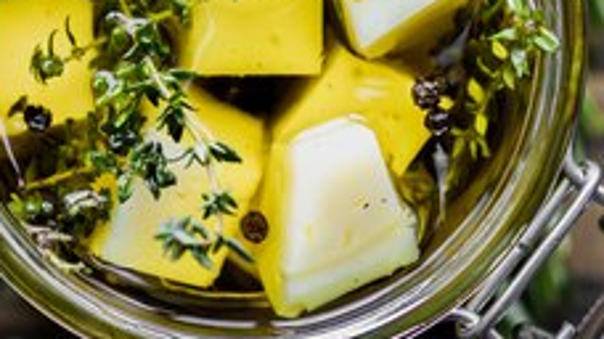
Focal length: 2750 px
Operator: How much jaw opening does the white cheese cube at x=332, y=218 require? Use a full sentence.
Robot: Width-wise, the white cheese cube at x=332, y=218 comes in at 0.023 meters.
Operator: Let me know the depth of the metal wire clasp at x=533, y=258. Use a full sentence.
Robot: From where the picture was taken, the metal wire clasp at x=533, y=258 is about 0.408 meters away.
Operator: Give me the range from the camera to the white cheese cube at x=332, y=218. Use a full sentence.
Robot: Seen from the camera, the white cheese cube at x=332, y=218 lies at a depth of 0.400 meters.
